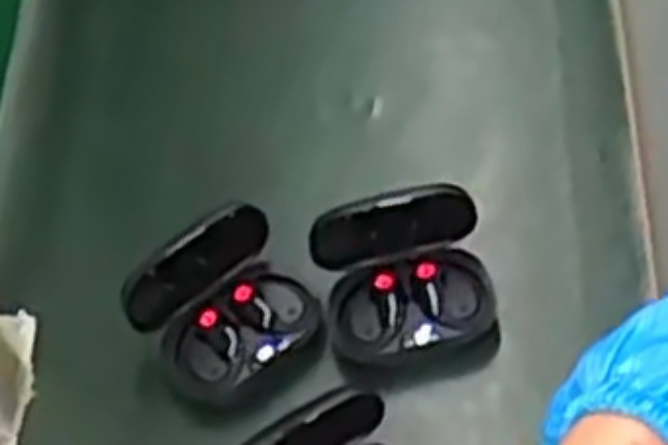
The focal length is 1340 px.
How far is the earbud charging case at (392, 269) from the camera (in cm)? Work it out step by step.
Opposite edges: (388, 191), (428, 373)
Actual size ≈ 9.7 cm
Size in the image = √((428 - 388)² + (373 - 191)²) = 186 px
Distance = focal length × actual size / size in the image = 1340 × 9.7 / 186 = 69.9 cm
